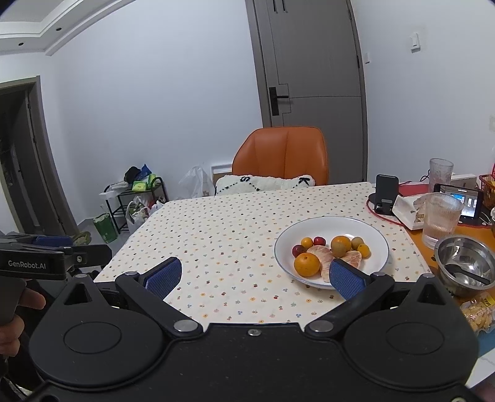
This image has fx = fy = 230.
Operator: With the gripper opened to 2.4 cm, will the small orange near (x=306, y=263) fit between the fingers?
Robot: No.
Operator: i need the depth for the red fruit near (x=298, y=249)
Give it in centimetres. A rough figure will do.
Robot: Approximately 41 cm.
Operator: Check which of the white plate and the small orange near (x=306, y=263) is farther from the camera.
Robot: The white plate.
